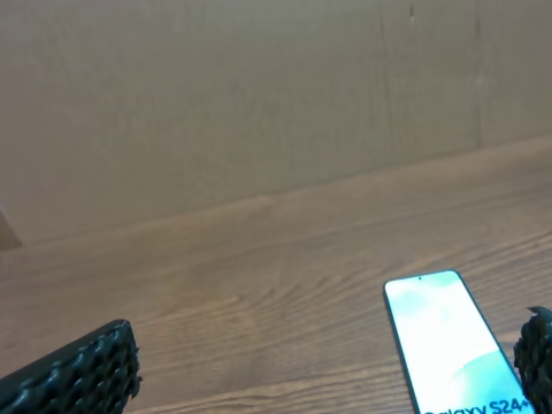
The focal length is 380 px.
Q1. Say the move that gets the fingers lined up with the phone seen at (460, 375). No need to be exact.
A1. 107 millimeters right and 160 millimeters down.

